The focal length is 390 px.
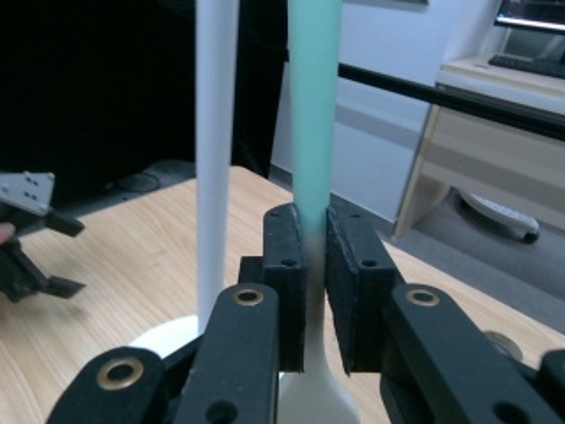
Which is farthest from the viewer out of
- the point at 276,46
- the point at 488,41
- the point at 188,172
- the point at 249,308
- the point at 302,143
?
the point at 188,172

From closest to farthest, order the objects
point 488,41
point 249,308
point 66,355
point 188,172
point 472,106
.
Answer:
1. point 249,308
2. point 66,355
3. point 472,106
4. point 488,41
5. point 188,172

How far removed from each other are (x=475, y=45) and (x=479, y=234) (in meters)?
0.87

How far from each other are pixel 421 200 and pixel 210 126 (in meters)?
1.74

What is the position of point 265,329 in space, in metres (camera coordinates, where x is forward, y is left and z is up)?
(0.061, 0.003, -0.019)

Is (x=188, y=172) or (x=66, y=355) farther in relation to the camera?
(x=188, y=172)

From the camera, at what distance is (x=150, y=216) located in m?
0.60

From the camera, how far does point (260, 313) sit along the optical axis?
0.07 m

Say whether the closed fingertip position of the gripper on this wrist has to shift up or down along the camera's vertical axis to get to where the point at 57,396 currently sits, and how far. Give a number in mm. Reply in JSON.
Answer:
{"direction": "down", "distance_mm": 162}

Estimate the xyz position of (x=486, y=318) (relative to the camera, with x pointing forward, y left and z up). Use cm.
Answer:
(49.4, -26.3, -13.8)

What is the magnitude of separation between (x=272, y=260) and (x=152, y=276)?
45.0 centimetres

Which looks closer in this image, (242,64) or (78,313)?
(78,313)

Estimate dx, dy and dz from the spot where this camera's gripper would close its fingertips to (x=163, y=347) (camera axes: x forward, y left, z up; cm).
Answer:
(27.9, 13.0, -13.2)

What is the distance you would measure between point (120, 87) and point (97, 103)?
11.4 centimetres

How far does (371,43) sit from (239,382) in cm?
162.8

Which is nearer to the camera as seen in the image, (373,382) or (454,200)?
(373,382)

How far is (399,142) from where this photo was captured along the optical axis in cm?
157.6

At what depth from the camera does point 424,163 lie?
5.112ft

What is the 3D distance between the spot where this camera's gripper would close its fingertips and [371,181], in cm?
167.4

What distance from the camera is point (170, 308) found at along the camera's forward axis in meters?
0.45

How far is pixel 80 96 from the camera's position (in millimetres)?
1445

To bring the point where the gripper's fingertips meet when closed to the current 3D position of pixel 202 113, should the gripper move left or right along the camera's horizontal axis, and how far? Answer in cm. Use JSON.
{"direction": "left", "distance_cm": 4.9}

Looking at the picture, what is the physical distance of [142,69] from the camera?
1590 mm

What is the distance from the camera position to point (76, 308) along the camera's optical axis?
0.43 meters

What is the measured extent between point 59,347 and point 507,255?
1.84m

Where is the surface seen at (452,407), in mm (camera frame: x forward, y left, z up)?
(49, -22, -25)

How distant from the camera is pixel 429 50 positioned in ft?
4.44
